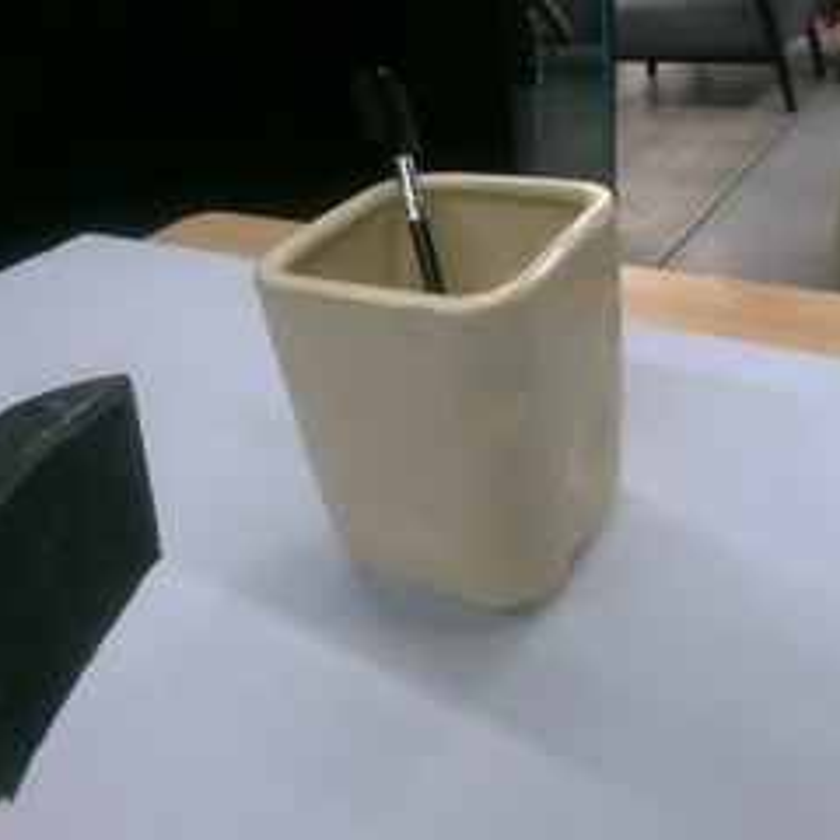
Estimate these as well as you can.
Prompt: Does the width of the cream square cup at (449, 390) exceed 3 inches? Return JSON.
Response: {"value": true}

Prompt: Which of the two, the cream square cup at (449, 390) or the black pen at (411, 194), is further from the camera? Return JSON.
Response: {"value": "black pen"}

